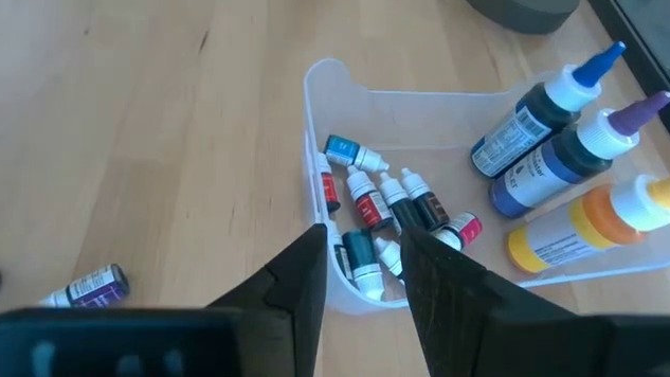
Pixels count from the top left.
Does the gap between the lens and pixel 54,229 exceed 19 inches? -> No
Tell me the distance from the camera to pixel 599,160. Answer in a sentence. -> Pixel 599,160 sits about 8.0 inches away.
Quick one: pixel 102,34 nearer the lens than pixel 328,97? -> No
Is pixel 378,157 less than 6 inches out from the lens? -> No
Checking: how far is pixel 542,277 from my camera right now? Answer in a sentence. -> That's 9.9 inches.
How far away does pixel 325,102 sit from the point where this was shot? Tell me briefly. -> Around 9.0 inches.
